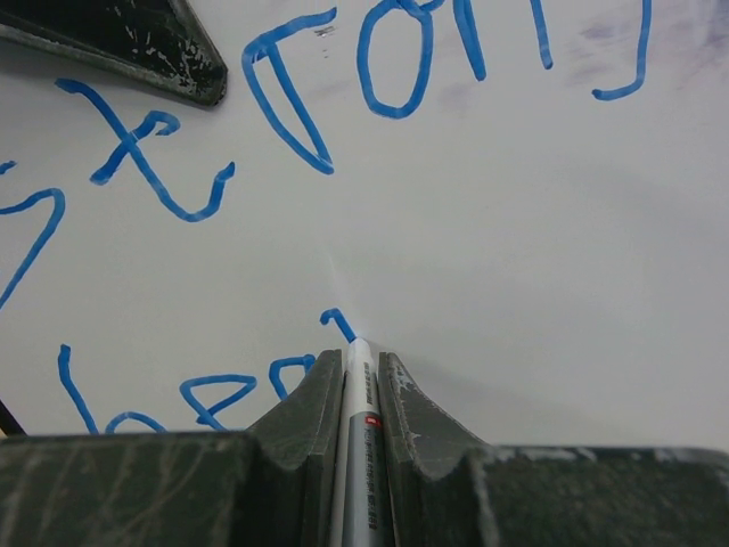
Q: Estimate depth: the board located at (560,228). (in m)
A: 0.167 m.
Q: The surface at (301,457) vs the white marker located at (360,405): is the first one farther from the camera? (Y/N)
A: N.
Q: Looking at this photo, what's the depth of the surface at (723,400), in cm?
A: 20.6 cm.
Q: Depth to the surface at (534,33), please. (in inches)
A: 5.7 in.
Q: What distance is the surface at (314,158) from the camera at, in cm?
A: 14.8 cm.
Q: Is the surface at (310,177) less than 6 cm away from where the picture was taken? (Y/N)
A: N.
